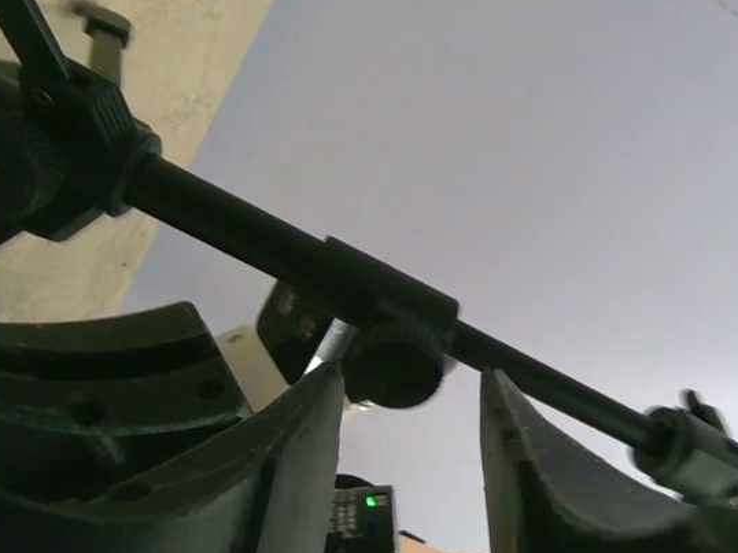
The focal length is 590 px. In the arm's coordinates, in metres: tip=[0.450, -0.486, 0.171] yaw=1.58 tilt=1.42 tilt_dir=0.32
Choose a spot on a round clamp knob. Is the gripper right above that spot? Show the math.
Round clamp knob: pixel (397, 362)
Going straight down, the gripper lands at: (6, 208)
Gap right in the image ≈ 0.006 m
Gap up in the image ≈ 0.007 m (as if seen from straight overhead; perspective puts the point's pixel below the landing spot)
Image right, in the arm's axes = (cos(yaw), sin(yaw)) = (cos(1.58), sin(1.58)) = (-0.009, 1.000)
Image up, in the arm's axes = (-sin(yaw), cos(yaw)) = (-1.000, -0.009)
Move = gap right × image right + gap up × image up = 0.006 × (-0.009, 1.000) + 0.007 × (-1.000, -0.009) = (-0.007, 0.006) m
Target = tip + move = (0.450, -0.486) + (-0.007, 0.006) = (0.443, -0.480) m
Length of the move = √((-0.007)² + 0.006²) = 0.009 m
Lined up (within 0.02 m)? 0.009 < 0.02, so yes
